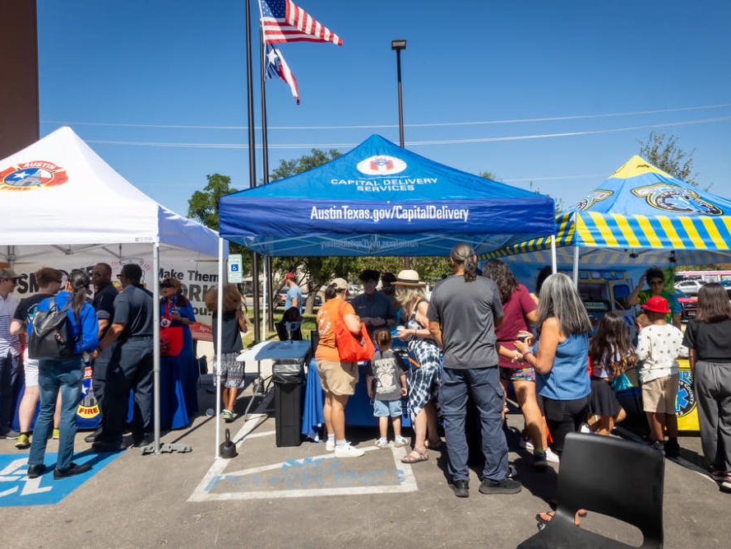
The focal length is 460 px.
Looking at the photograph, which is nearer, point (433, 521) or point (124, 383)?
point (433, 521)

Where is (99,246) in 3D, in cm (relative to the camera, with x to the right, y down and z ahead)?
(-443, -47, 784)

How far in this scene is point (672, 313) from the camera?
6.01 metres

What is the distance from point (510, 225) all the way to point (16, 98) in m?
11.0

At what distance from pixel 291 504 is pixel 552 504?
197 cm

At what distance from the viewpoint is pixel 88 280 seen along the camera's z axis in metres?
4.28

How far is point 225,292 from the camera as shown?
5827mm

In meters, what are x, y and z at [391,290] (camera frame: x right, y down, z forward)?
(0.32, 0.18, 5.51)

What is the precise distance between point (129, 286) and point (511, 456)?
168 inches

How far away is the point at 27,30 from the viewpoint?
10549mm

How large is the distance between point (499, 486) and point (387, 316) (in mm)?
2080

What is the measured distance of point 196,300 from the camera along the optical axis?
10.1 m

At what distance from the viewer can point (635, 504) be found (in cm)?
212

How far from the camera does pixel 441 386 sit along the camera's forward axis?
12.4 ft

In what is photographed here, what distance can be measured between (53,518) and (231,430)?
2.15m

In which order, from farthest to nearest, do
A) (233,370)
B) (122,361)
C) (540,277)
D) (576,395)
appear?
(540,277) > (233,370) > (122,361) > (576,395)

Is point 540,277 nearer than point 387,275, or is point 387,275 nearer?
point 387,275

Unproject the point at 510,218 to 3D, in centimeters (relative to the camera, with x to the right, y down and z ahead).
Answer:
(151, -58, 480)

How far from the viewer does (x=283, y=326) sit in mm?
8761

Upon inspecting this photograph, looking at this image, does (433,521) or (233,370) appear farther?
(233,370)

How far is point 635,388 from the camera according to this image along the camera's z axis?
202 inches

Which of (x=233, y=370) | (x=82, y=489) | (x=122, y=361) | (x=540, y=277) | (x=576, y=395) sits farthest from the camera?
(x=540, y=277)

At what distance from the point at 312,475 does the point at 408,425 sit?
1.58m
